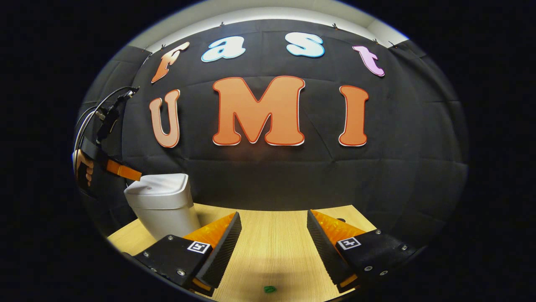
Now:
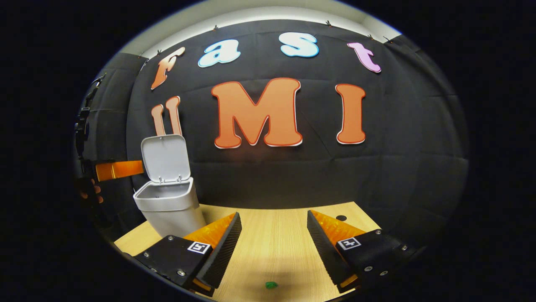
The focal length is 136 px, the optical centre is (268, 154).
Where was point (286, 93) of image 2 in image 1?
[290, 92]
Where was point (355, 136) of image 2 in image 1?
[357, 138]
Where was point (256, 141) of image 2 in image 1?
[257, 139]
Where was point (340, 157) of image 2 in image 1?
[341, 159]
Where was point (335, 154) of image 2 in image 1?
[336, 156]
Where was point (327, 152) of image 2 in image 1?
[328, 153]
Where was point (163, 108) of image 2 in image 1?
[162, 101]
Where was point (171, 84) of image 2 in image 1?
[172, 77]
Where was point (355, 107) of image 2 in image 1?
[358, 109]
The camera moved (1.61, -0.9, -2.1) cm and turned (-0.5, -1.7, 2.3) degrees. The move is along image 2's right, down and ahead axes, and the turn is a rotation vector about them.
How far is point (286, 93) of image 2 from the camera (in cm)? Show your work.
Match in image 1: (290, 92)
Lens distortion: too large to triangulate
Depth ~ 50.6 cm
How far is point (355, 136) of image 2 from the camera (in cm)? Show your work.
Match in image 1: (357, 138)
Lens distortion: too large to triangulate
Depth ~ 55.4 cm
